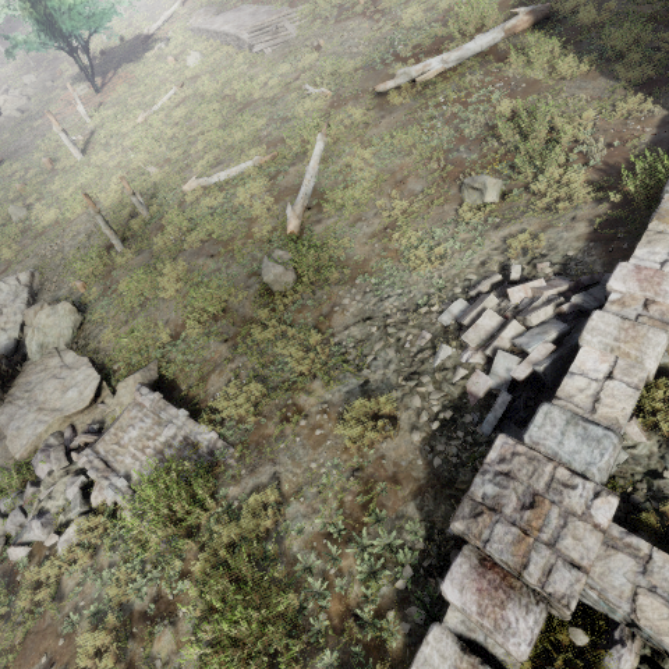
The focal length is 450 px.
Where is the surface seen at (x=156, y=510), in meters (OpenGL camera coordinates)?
(-3.01, -2.92, -7.66)

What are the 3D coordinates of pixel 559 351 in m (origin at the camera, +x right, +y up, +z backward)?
(3.23, -0.21, -6.74)

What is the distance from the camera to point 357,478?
7282 mm

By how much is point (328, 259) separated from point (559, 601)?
27.2 ft

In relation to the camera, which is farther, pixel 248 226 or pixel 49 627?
pixel 248 226

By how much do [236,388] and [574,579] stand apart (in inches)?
264

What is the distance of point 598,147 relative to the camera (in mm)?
10002

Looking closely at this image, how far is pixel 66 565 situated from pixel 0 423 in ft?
17.9

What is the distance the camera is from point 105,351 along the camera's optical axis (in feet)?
41.2

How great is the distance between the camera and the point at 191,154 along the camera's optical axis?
19.0 m

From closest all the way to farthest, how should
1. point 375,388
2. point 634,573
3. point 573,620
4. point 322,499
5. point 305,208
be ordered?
point 634,573 → point 573,620 → point 322,499 → point 375,388 → point 305,208

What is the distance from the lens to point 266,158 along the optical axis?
47.3 ft

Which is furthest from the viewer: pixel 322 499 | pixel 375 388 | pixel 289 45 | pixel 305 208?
pixel 289 45

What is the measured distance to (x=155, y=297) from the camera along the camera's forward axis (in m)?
13.0

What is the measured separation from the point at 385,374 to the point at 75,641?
6437mm

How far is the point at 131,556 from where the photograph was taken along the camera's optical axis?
26.3 feet

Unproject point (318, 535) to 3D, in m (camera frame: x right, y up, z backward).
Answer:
(-0.27, -2.97, -7.01)

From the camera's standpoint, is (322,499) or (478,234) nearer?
(322,499)

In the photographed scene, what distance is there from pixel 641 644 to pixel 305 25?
1108 inches

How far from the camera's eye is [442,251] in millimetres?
9892

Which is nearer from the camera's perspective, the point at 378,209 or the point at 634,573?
the point at 634,573

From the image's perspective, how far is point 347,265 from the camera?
11014mm

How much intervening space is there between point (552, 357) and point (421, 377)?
204 cm
